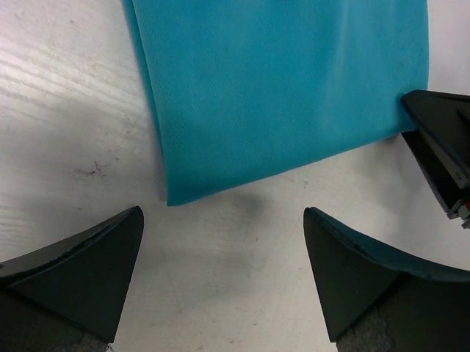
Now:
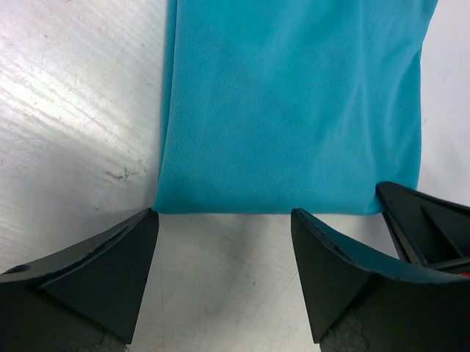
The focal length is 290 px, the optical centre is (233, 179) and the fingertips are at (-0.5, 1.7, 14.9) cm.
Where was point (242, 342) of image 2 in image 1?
[256, 292]
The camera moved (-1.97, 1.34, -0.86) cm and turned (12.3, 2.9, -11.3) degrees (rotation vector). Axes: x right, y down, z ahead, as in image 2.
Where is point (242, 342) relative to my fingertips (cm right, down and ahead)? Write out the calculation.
In image 1: (256, 292)
Lens distortion: small
Without the rotation = (256, 292) rotated by (-12.3, -2.9, 11.3) degrees = (211, 372)
Parallax in x = 211 − 242 = -31 px
Pixels from centre = 211 − 233 = -22 px
Depth = (focal length × move right − pixels from centre × move ahead) ÷ parallax = (290 × (-1.97) − (-22) × (-0.86)) ÷ (-31) = (-571.3 − 18.92) ÷ (-31) = -590.22 ÷ (-31) = 19.0 cm
Right of the camera = (x − centre x) × depth ÷ focal length = (242 − 233) × 19.0 ÷ 290 = 0.6 cm
Down from the camera = (y − centre y) × depth ÷ focal length = (342 − 179) × 19.0 ÷ 290 = 10.7 cm
Offset = (right, down, depth) − fingertips = (0.6, 10.7, 19.0) − (-0.5, 1.7, 14.9) = (1.1, 9.0, 4.1) cm
If I closed now, would that point be between the fingertips? no
